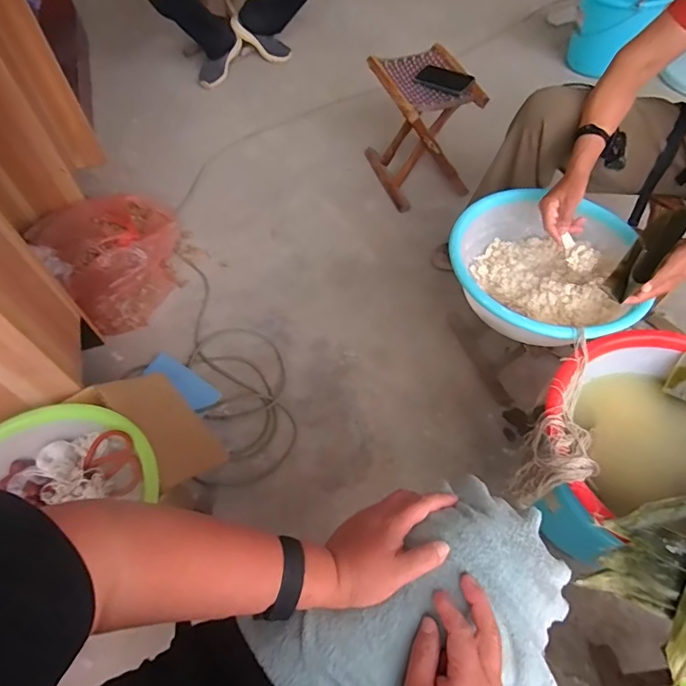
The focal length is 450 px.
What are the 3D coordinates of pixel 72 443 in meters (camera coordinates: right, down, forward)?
(-0.513, 0.190, 0.858)

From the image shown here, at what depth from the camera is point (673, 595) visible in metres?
0.529

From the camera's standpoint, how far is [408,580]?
42.8 centimetres

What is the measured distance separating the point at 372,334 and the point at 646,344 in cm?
64.8

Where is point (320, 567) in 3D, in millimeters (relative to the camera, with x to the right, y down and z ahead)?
(-21, 210, 424)

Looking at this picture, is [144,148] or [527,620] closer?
[527,620]

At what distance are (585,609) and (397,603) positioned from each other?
62.7cm

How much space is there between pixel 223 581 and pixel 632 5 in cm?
240.3

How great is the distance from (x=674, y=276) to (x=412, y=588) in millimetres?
644

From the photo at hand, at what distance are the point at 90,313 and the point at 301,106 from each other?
5.166ft

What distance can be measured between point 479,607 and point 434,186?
135.2 cm

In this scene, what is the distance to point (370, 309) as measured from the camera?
128.1 cm

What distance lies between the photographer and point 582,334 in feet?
2.459

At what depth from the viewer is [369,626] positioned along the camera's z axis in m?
0.421

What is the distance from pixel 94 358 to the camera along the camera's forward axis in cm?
120.5

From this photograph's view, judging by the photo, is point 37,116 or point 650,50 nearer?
point 650,50

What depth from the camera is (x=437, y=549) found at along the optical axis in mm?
435

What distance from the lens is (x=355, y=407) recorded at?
109.1cm

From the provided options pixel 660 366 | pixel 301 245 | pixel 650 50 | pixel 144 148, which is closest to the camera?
pixel 660 366

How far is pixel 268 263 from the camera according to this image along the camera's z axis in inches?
55.21

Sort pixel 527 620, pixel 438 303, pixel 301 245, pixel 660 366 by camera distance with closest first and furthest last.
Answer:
1. pixel 527 620
2. pixel 660 366
3. pixel 438 303
4. pixel 301 245

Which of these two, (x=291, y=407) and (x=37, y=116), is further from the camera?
(x=37, y=116)

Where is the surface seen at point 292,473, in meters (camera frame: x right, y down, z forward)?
(-0.113, 0.293, 1.016)
